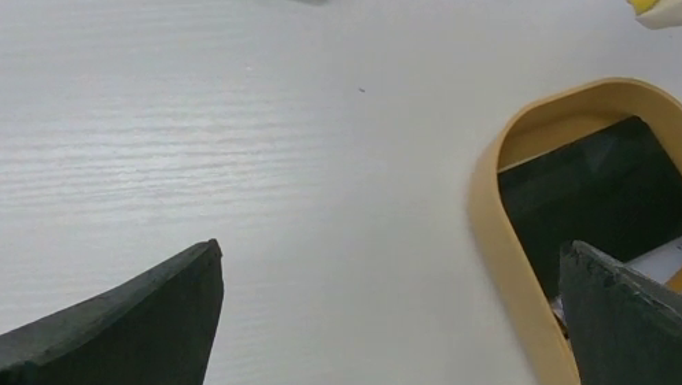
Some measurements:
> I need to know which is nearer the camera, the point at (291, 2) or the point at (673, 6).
the point at (673, 6)
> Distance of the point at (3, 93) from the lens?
260 millimeters
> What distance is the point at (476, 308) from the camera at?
253 millimeters
